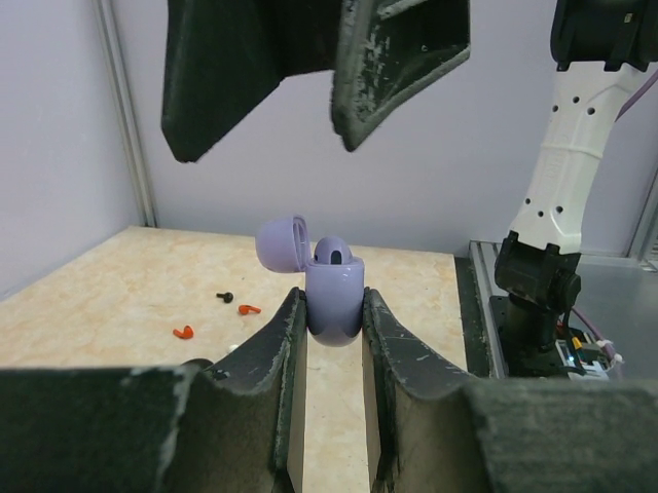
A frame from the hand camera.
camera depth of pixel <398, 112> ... 738 mm
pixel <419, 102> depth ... 723 mm
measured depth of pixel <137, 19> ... 762 mm
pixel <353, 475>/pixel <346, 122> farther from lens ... pixel <353, 475>
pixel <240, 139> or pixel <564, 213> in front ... pixel <564, 213>
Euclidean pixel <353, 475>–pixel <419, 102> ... 607 mm
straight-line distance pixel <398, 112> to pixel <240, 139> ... 322 mm
